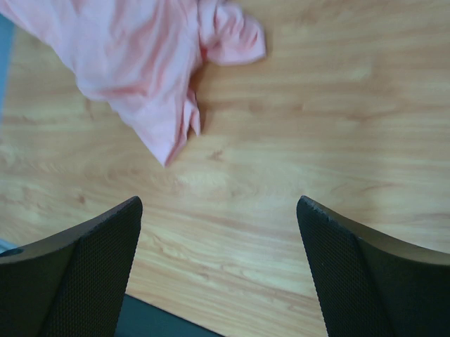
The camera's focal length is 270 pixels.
**How far are the tips of the gripper jaws from the pink cloth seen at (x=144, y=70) (m)? Reply in plain English.**
Straight-line range from the fingertips to the pink cloth: 0.280 meters.

